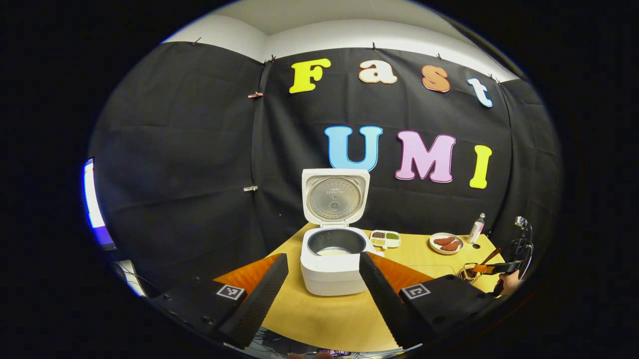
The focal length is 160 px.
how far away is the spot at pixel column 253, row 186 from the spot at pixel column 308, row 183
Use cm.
approximately 60.9cm

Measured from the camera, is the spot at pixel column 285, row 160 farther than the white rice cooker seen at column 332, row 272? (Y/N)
Y

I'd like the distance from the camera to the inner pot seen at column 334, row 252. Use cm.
approximately 57.8cm

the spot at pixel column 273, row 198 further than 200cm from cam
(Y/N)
N

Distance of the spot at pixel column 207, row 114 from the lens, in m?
approximately 0.649m

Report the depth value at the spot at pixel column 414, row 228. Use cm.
approximately 77.8cm

